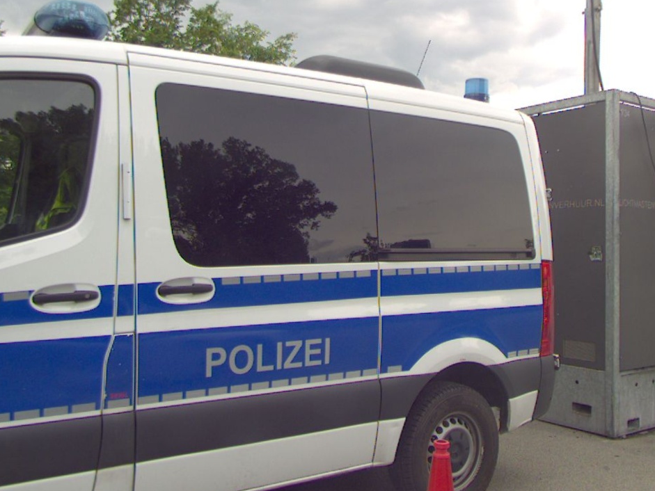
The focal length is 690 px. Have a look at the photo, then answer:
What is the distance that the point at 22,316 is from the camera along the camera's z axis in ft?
8.39

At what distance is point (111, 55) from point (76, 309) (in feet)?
3.35

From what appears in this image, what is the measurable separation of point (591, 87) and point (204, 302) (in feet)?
13.7

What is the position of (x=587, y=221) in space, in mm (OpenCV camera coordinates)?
(2127, -189, 5640)

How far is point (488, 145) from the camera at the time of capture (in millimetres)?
4056

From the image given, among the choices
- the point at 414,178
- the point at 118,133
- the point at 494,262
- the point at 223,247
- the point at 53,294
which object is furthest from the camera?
the point at 223,247

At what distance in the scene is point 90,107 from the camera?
110 inches

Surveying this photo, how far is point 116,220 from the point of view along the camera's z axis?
281 centimetres

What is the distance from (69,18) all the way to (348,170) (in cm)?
144

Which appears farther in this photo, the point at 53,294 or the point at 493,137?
the point at 493,137

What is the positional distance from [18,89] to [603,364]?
4641mm

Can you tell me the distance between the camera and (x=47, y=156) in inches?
166

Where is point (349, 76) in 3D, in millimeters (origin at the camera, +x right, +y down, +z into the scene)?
(115, -841, 3552)

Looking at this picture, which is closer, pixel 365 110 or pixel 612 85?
pixel 365 110

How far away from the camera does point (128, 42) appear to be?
293cm

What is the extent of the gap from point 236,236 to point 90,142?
7.39 feet

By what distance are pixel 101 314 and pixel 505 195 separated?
2.35 m

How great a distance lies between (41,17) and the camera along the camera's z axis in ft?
9.07

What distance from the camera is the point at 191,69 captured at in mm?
3057

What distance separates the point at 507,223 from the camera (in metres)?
4.06

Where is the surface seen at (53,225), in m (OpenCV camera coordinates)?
(-1.07, -0.08, 2.66)

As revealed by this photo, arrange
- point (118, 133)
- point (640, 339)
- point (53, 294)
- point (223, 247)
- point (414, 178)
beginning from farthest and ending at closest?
1. point (640, 339)
2. point (223, 247)
3. point (414, 178)
4. point (118, 133)
5. point (53, 294)

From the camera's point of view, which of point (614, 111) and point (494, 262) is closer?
point (494, 262)
